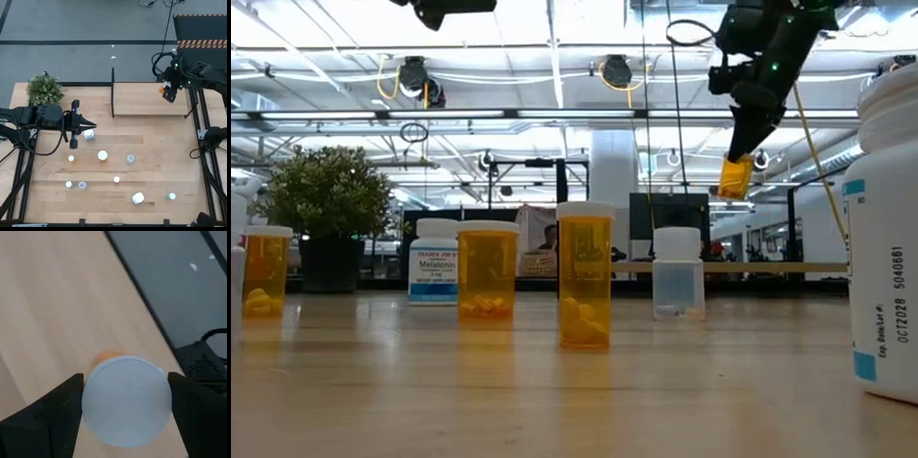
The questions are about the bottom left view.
Operator: Please report the distance between the fingertips and the white cap seen at (124, 398).
Robot: 13 millimetres
